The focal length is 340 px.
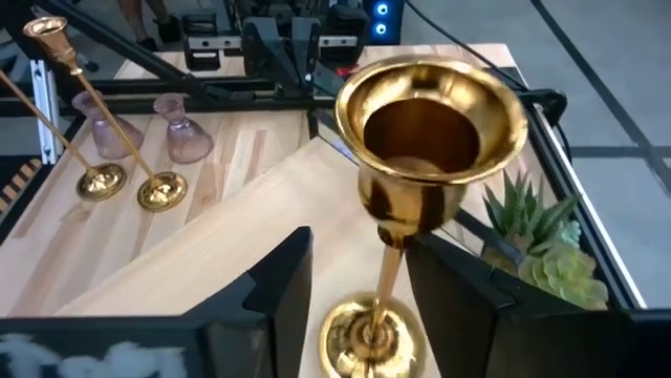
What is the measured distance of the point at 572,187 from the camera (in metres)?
0.442

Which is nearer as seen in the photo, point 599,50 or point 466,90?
point 466,90

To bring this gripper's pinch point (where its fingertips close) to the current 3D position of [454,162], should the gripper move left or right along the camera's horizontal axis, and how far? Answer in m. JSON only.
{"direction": "right", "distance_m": 0.020}

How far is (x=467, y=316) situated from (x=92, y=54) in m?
2.818

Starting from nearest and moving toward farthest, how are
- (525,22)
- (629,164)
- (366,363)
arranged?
(366,363)
(629,164)
(525,22)

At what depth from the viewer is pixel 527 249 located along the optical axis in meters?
0.319

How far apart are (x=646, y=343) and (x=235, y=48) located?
357 mm

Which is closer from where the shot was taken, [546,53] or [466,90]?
[466,90]

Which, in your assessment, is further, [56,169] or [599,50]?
[599,50]

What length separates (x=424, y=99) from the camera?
9.0 cm

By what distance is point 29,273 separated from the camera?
418mm

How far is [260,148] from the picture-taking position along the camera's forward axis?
1.748ft

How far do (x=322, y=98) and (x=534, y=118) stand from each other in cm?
33.8

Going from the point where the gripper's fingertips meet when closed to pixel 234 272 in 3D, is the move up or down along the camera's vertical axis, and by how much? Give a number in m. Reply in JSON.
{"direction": "down", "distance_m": 0.044}

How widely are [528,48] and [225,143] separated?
85.20 inches

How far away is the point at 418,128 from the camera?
0.092m

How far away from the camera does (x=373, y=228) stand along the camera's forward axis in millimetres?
266

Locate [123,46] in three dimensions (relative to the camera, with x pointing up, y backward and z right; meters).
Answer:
(0.204, -0.492, -0.306)

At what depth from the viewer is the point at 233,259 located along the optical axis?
25.8 centimetres

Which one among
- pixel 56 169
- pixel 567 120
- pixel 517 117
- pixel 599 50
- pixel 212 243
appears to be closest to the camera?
pixel 517 117

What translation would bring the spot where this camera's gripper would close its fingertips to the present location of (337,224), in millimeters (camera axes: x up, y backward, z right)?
(-10, -163, -8)

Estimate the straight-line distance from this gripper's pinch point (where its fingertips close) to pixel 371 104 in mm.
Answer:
45

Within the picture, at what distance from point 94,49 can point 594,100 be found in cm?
299.9

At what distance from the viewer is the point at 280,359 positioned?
2.64 inches

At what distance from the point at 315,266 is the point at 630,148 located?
189.2cm

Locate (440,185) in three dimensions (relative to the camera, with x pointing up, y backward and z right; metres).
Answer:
(0.000, -0.070, 0.022)

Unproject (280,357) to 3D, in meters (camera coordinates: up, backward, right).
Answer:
(-0.033, -0.067, -0.011)
